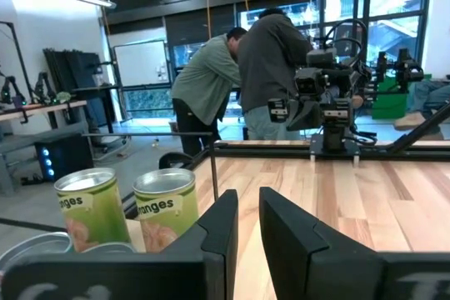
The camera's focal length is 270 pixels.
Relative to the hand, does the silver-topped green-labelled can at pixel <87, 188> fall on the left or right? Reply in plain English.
Relative to the gripper, the silver-topped green-labelled can at pixel <87, 188> is on the left.
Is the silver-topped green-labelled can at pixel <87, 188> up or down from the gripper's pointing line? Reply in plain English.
To aim directly at the silver-topped green-labelled can at pixel <87, 188>, the end effector must shift, in its own frame, down.
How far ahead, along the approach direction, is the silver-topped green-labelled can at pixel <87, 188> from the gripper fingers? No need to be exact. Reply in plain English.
In the gripper's forward direction, the gap from the tips to the silver-topped green-labelled can at pixel <87, 188> measures 6 inches.
